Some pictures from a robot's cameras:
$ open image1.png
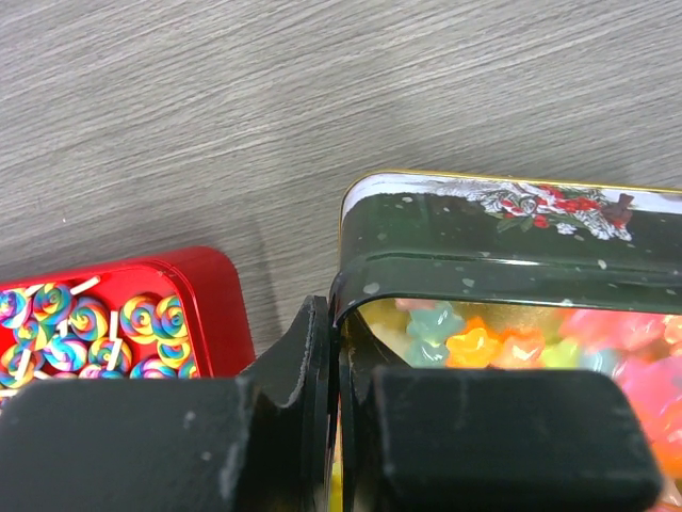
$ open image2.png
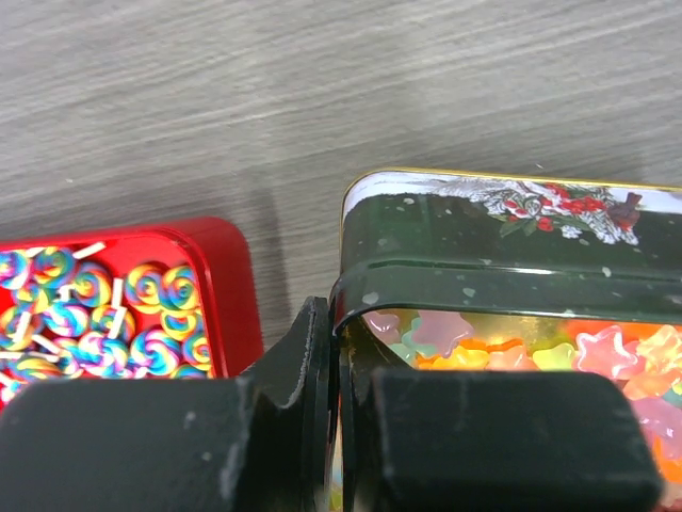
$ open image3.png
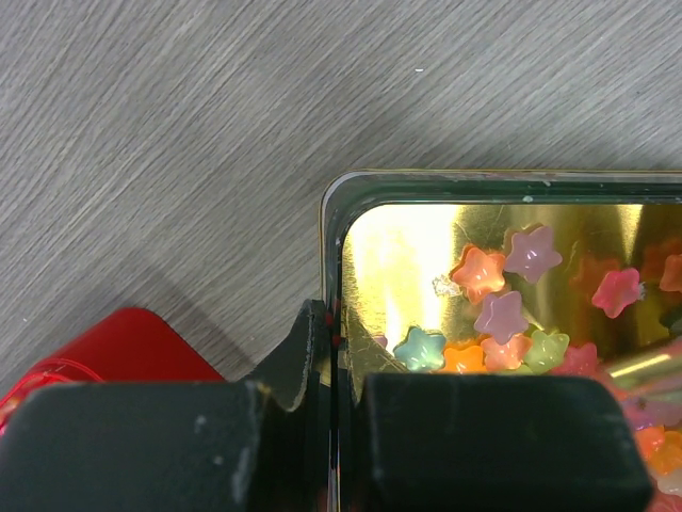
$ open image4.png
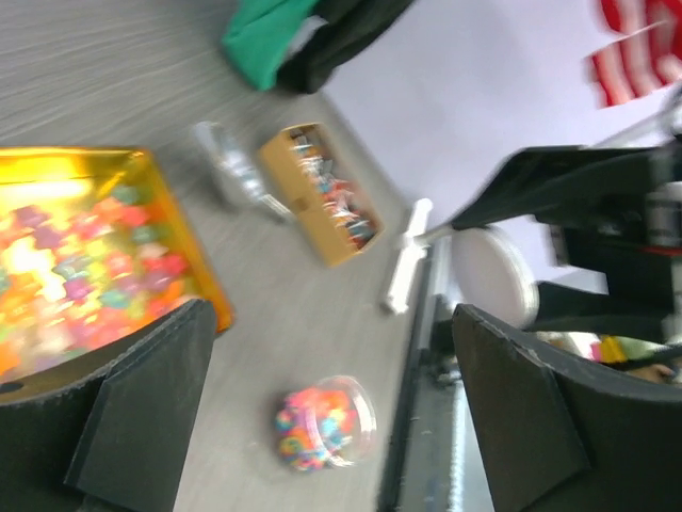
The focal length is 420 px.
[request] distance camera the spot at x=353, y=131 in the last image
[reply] The spot at x=353, y=131 in the last image has a depth from the camera of 83.3 cm.
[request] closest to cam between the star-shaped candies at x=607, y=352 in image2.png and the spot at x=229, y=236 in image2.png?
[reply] Between the star-shaped candies at x=607, y=352 in image2.png and the spot at x=229, y=236 in image2.png, the lens is nearest to the star-shaped candies at x=607, y=352 in image2.png.
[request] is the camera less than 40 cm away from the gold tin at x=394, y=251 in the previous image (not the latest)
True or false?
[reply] true
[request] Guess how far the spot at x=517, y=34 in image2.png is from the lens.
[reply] From where the picture was taken, the spot at x=517, y=34 in image2.png is about 19.4 cm away.
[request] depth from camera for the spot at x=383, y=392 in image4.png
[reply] The distance from the camera to the spot at x=383, y=392 in image4.png is 55.4 cm.
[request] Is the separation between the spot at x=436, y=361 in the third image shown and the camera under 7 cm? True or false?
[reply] false
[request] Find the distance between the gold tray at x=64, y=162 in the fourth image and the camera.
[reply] From the lens, the gold tray at x=64, y=162 in the fourth image is about 31.5 cm away.
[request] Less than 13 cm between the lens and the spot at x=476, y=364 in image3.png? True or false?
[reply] false
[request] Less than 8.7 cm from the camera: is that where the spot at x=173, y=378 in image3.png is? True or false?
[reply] false
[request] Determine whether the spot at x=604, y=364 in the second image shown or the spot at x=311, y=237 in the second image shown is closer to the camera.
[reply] Of the spot at x=604, y=364 in the second image shown and the spot at x=311, y=237 in the second image shown, the shallower in depth is the spot at x=604, y=364 in the second image shown.
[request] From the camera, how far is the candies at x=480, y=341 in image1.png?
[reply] The range from the camera to the candies at x=480, y=341 in image1.png is 16.9 cm.
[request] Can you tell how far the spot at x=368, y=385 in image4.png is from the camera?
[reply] The distance between the lens and the spot at x=368, y=385 in image4.png is 53.5 cm.
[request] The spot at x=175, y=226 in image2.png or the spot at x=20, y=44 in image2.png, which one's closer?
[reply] Of the spot at x=175, y=226 in image2.png and the spot at x=20, y=44 in image2.png, the one nearer the lens is the spot at x=175, y=226 in image2.png.
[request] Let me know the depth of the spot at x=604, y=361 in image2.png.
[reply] The estimated depth of the spot at x=604, y=361 in image2.png from the camera is 17.1 cm.
